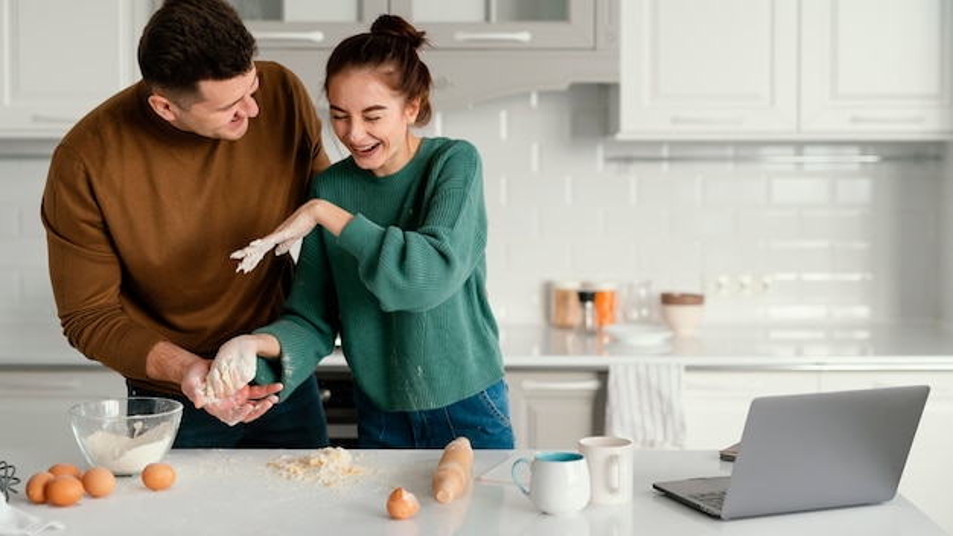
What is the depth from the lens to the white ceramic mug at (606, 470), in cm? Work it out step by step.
Edge pixels: (606, 435), (606, 505)
True span across the view ≈ 10.5 cm
Span in the image = 505 − 435 = 70 px
Focal length ≈ 1220 px
Distance = focal length × true span ÷ span in the image = 1220 × 10.5 ÷ 70 = 183.0 cm
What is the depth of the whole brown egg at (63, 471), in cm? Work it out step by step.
Edge pixels: (47, 469), (81, 471)
True span across the view ≈ 5.3 cm
Span in the image = √((81 − 47)² + (471 − 469)²) = 34 px
Distance = focal length × true span ÷ span in the image = 1220 × 5.3 ÷ 34 = 190.2 cm
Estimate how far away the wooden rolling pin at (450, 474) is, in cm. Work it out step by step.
Edge pixels: (467, 438), (440, 503)
True span across the view ≈ 10.8 cm
Span in the image = √((467 − 440)² + (503 − 438)²) = 70 px
Distance = focal length × true span ÷ span in the image = 1220 × 10.8 ÷ 70 = 188.2 cm
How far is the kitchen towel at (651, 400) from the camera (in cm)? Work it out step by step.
Edge pixels: (647, 361), (647, 448)
True span across the view ≈ 24.4 cm
Span in the image = 448 − 361 = 87 px
Distance = focal length × true span ÷ span in the image = 1220 × 24.4 ÷ 87 = 342.2 cm
